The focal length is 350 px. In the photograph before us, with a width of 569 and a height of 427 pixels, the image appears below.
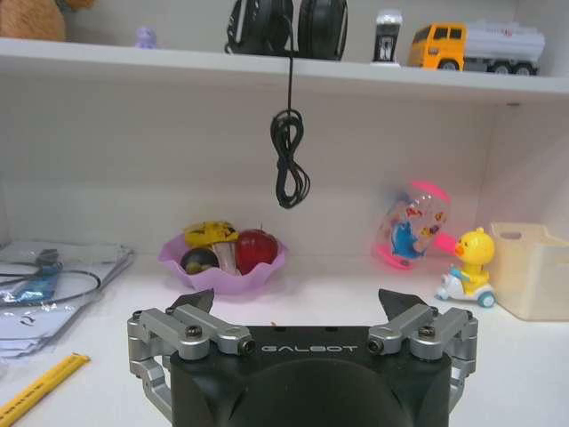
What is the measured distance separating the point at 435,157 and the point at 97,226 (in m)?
0.69

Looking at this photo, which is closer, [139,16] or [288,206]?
[288,206]

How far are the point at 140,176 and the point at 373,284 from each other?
47.8 cm

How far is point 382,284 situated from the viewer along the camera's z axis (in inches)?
24.53

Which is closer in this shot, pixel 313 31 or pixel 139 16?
pixel 313 31

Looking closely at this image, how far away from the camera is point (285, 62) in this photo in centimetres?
41.6

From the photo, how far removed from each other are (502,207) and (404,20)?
40.4cm

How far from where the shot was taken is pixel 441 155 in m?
0.71

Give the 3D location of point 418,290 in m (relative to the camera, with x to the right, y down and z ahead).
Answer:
(0.238, 0.128, 0.601)

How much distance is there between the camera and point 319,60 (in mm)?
423

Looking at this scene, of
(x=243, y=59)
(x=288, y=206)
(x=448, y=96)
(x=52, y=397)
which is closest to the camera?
(x=52, y=397)

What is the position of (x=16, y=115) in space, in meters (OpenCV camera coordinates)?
(-0.470, -0.181, 0.616)

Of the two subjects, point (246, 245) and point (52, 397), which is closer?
point (52, 397)

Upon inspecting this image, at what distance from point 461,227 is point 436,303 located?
0.897ft

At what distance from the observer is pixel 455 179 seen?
726mm

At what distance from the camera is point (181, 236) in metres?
0.64

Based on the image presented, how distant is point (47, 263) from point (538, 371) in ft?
2.35

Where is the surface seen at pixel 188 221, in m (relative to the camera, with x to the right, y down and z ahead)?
(-0.183, 0.009, 0.694)

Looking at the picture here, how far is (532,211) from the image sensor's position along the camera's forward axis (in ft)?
2.00

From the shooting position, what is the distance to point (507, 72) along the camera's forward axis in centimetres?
54.9

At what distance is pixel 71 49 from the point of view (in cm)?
39.1

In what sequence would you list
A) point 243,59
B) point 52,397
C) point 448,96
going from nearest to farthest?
point 52,397 → point 243,59 → point 448,96

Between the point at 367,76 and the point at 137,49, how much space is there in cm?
27.7
